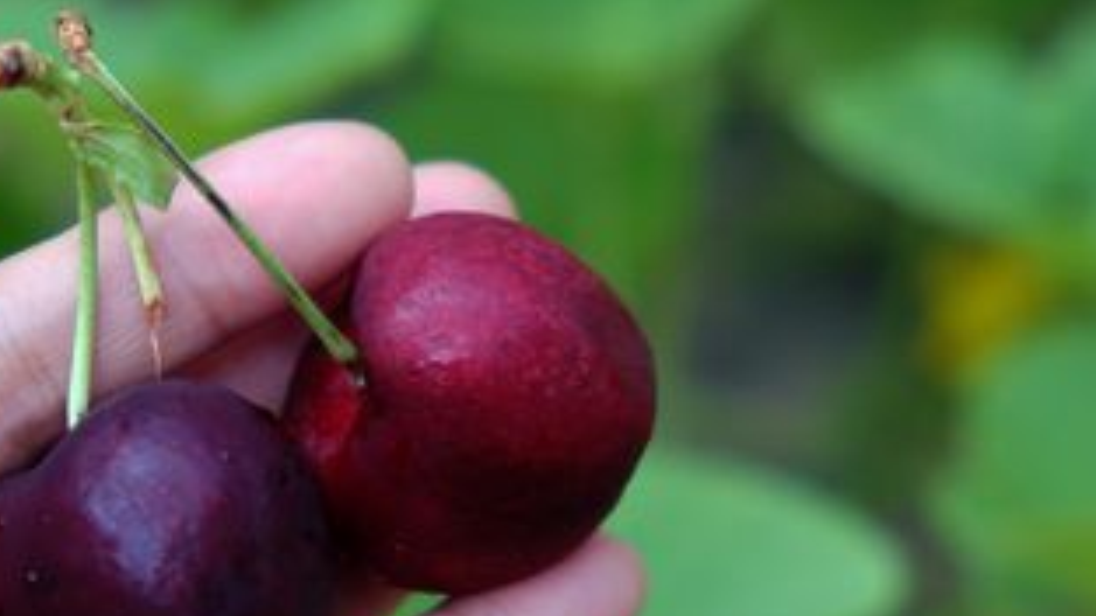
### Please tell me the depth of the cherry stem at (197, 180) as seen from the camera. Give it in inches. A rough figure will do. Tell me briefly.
In this image, the depth of the cherry stem at (197, 180) is roughly 9 inches.

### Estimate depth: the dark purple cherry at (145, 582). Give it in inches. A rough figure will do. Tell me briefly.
The depth of the dark purple cherry at (145, 582) is 9 inches.

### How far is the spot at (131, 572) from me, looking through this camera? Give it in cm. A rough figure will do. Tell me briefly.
From where the picture was taken, the spot at (131, 572) is about 24 centimetres away.

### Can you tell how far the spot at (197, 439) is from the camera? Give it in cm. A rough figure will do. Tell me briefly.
The spot at (197, 439) is at a depth of 24 centimetres.

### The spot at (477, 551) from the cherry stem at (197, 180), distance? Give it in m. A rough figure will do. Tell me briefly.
The spot at (477, 551) and the cherry stem at (197, 180) are 0.04 metres apart.

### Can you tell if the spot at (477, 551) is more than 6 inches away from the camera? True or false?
True

